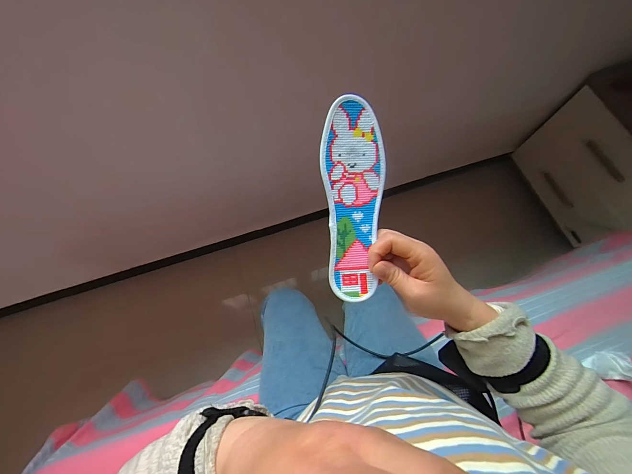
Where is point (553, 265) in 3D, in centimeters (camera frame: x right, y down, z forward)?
(77.7, 9.2, 90.2)

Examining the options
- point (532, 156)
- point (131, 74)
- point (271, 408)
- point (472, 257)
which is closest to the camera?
point (271, 408)

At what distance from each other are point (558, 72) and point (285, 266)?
1.239 m

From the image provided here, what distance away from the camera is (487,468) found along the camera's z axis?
0.212m

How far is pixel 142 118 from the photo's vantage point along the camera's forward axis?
2.833ft

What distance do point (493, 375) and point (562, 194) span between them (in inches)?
44.56

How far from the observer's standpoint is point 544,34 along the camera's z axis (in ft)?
3.313

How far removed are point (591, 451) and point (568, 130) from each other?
1.140 m

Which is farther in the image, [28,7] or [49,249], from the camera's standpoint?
[49,249]

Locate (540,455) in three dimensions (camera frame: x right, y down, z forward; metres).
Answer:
(0.216, 0.209, 0.265)

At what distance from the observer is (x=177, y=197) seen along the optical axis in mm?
1044

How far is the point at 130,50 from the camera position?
76.3 centimetres

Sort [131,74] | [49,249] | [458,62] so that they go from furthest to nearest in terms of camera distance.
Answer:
[458,62]
[49,249]
[131,74]

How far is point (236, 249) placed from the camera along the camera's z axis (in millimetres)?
1194

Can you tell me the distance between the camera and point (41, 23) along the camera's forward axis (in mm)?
626

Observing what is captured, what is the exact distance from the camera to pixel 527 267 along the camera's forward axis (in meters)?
1.396

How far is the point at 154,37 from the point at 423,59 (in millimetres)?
1259

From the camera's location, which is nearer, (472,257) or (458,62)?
(458,62)

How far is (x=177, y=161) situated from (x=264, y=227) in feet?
1.318

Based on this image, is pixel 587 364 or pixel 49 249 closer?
pixel 587 364

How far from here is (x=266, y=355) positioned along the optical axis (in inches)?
22.56

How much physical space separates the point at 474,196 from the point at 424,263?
1.496 meters

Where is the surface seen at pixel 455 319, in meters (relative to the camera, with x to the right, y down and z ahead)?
(0.151, 0.090, 0.301)
